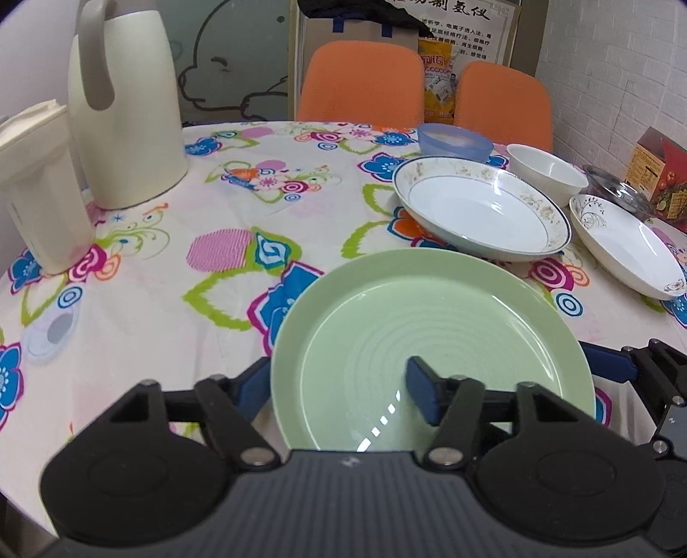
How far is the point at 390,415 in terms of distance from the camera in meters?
0.141

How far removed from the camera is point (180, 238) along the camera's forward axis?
0.239 meters

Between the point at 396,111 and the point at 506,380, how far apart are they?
2.782 feet

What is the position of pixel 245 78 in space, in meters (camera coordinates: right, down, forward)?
(-0.505, -0.953, 1.186)

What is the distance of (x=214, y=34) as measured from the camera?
1004mm

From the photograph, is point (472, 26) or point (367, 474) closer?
point (367, 474)

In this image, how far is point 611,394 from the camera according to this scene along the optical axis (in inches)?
6.20

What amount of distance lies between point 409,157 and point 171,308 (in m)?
0.337

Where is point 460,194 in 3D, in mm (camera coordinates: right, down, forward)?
(112, -96, 317)

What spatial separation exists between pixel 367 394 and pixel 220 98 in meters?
1.583

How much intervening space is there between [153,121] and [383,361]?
310mm

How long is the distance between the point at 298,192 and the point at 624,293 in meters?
0.346

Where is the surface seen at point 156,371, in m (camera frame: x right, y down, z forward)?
(-0.114, 0.049, 0.153)

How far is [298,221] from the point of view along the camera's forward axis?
0.874 feet

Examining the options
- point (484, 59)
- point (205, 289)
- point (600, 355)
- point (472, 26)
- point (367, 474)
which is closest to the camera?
point (367, 474)

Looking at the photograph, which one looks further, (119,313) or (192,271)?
(192,271)

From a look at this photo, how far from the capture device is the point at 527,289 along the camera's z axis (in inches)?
7.05

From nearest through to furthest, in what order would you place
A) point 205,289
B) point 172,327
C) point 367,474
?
point 367,474 < point 172,327 < point 205,289

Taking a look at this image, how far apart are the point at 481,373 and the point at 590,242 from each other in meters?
0.203

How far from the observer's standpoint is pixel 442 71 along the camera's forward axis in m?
1.043

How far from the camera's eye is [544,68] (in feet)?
3.189

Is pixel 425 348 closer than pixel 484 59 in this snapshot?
Yes

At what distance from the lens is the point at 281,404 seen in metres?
0.128
